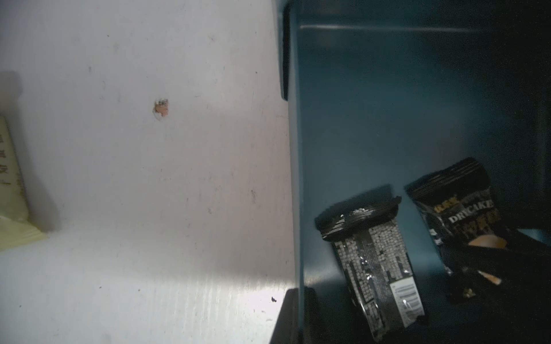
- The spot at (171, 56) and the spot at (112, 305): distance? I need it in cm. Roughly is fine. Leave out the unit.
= 15
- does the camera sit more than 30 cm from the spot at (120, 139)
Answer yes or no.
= No
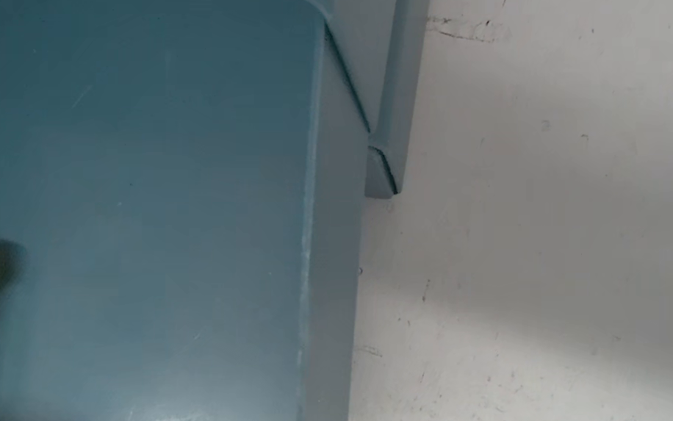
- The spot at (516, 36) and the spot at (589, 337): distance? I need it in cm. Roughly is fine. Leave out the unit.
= 12
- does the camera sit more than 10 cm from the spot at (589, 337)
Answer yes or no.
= Yes
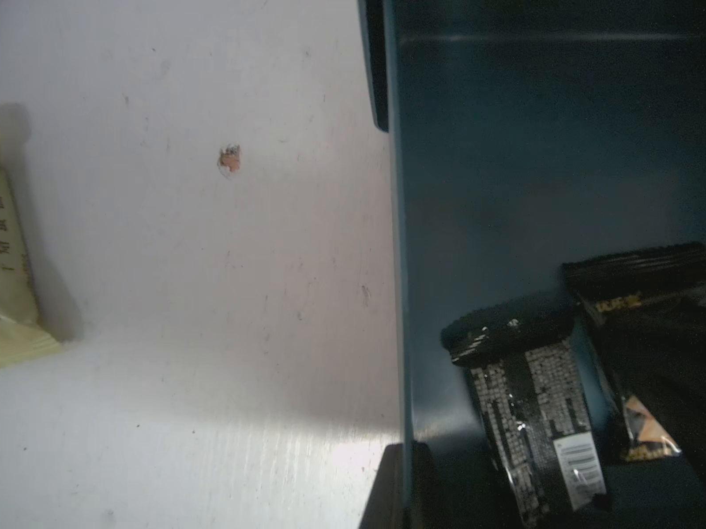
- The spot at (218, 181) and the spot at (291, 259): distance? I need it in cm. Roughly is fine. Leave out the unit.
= 4
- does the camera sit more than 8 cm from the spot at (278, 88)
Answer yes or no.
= Yes
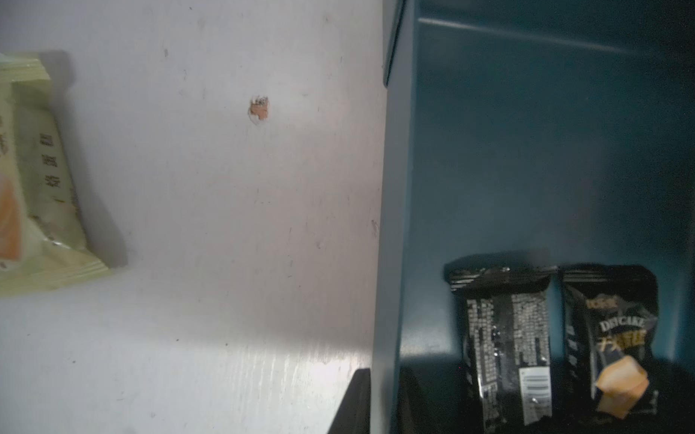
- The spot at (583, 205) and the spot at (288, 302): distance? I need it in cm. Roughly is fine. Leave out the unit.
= 16
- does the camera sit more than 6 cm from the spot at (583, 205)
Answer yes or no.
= Yes
